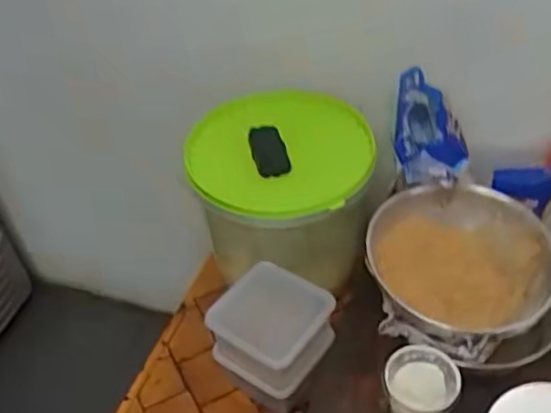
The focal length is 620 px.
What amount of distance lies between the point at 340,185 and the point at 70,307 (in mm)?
1188

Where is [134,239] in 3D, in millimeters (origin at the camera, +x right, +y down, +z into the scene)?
(-369, 90, 1665)

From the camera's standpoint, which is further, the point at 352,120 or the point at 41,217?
the point at 41,217

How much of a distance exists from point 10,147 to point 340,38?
3.169 feet

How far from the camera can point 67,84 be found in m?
1.238

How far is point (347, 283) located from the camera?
106.4 centimetres

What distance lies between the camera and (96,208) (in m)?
1.611

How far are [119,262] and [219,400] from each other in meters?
0.860

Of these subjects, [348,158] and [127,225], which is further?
[127,225]

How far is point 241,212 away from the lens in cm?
88.5

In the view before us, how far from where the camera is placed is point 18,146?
146.4 cm

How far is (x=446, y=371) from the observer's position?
2.458ft

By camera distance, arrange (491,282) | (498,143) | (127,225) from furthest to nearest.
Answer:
(127,225) → (498,143) → (491,282)

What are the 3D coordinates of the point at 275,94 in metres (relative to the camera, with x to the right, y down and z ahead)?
(0.002, -0.187, 1.065)

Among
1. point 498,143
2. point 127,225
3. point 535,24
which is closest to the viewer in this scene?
point 535,24

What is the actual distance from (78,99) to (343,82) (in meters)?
0.600

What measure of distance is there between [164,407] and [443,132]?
0.588 metres

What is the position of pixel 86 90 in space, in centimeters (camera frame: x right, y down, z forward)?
(-36.0, -22.0, 124.7)

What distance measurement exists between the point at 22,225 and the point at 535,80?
52.66 inches

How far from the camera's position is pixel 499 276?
849mm

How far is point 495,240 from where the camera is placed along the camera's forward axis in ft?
2.811

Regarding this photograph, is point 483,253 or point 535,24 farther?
point 483,253

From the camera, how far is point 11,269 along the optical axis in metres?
1.760
